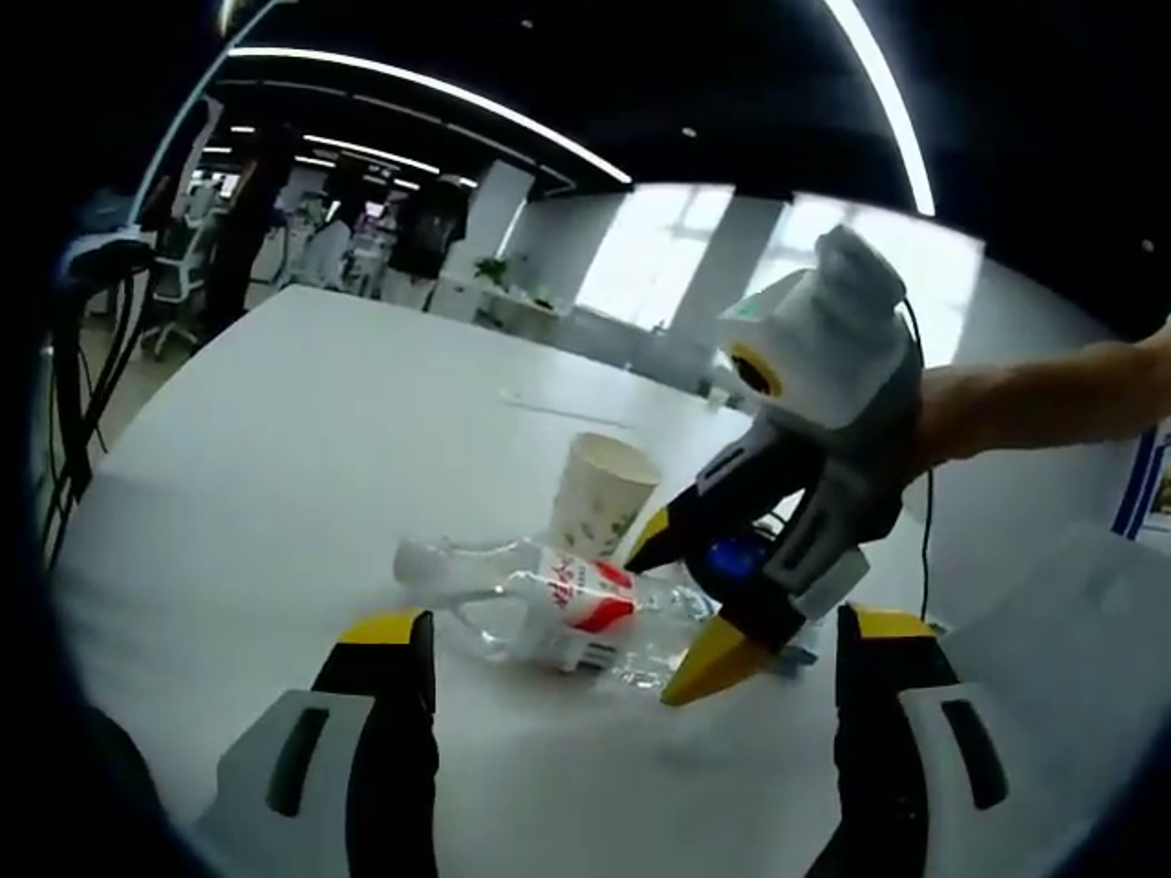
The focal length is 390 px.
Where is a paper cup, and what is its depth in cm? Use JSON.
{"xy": [608, 480], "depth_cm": 23.8}
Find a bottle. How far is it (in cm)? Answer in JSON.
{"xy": [531, 602], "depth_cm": 15.3}
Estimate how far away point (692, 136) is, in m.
2.34
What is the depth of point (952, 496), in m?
1.71
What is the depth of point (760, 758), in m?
0.16
